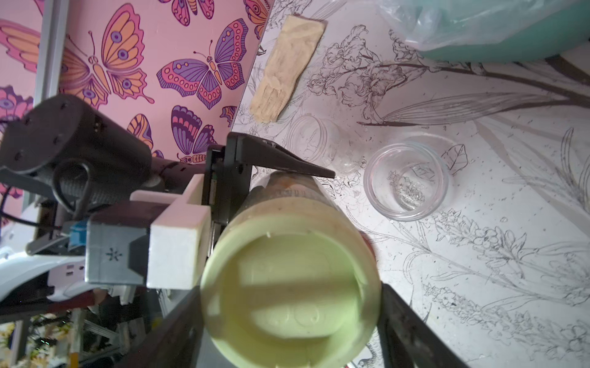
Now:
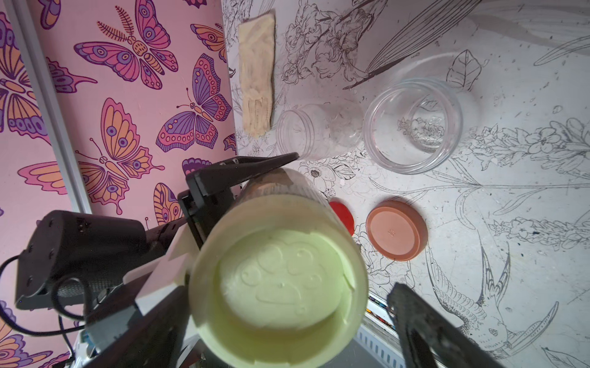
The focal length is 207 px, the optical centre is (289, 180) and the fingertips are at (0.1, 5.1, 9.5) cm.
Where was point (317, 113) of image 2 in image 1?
[331, 132]
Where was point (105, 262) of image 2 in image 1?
[102, 172]
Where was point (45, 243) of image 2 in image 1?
[52, 124]
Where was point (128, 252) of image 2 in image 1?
[128, 172]
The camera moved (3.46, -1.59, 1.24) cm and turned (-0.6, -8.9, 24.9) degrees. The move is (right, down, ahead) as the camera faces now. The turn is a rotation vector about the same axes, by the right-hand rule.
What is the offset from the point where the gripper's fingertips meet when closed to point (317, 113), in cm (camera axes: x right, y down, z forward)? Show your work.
Match in image 1: (331, 132)
Lens distortion: small, but non-square pixels can throw off triangulation
Depth ≈ 26.2 cm
Right of the camera ≈ 3.5 cm
Down from the camera ≈ -7.9 cm
Offset = (right, down, depth) − fingertips = (3.5, -7.9, 26.2) − (0.1, 5.1, 9.5) = (3.4, -13.0, 16.7) cm
Would closing now pinch that exact spot? no
